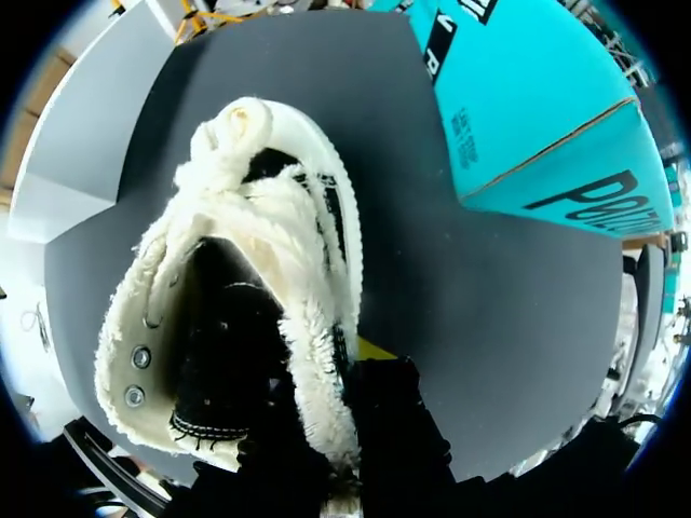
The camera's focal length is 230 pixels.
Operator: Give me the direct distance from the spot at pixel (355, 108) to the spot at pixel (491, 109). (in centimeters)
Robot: approximately 11.1 centimeters
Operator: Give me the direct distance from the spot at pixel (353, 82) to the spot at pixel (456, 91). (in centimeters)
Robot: approximately 9.3 centimeters
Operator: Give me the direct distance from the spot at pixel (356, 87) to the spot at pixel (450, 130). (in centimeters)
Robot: approximately 9.1 centimeters
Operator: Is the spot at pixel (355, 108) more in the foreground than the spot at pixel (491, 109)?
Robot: no
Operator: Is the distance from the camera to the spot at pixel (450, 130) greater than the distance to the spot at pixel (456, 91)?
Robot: yes
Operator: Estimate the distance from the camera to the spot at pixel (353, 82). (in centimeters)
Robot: approximately 16.7 centimeters
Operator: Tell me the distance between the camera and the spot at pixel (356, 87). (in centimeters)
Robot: approximately 16.7 centimeters
